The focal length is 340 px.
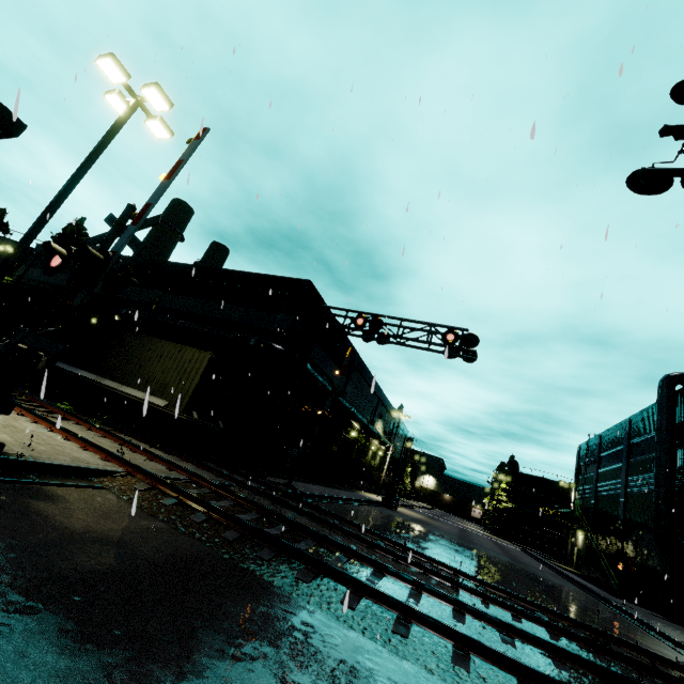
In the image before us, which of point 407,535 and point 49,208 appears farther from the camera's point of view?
point 407,535

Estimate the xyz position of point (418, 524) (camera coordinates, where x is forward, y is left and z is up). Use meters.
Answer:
(26.42, -5.90, -14.08)

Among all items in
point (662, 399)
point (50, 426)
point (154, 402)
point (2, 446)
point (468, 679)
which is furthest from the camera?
point (662, 399)

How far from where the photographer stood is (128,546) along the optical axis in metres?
4.78

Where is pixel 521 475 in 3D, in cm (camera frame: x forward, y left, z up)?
(6538, -3422, -2543)

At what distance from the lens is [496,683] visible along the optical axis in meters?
4.44

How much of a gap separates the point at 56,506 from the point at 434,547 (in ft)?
52.6

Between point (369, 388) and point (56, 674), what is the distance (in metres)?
33.2

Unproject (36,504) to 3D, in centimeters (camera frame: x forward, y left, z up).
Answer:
(501, 447, -239)

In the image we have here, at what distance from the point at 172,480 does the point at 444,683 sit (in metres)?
7.35

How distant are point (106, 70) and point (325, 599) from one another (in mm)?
14356

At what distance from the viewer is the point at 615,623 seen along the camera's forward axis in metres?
13.8

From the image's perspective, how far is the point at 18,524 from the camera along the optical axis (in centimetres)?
428

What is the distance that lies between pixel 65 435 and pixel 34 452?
2.63 meters

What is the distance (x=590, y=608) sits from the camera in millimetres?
15469

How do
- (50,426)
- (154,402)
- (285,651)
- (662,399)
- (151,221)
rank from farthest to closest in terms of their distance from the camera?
(662,399)
(154,402)
(50,426)
(151,221)
(285,651)

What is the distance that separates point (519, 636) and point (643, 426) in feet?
108

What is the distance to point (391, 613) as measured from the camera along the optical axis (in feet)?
17.6

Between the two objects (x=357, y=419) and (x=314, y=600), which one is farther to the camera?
(x=357, y=419)

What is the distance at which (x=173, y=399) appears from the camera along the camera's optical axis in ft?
45.4

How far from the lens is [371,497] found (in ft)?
110

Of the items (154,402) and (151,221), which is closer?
(151,221)

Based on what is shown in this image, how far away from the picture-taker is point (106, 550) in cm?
443
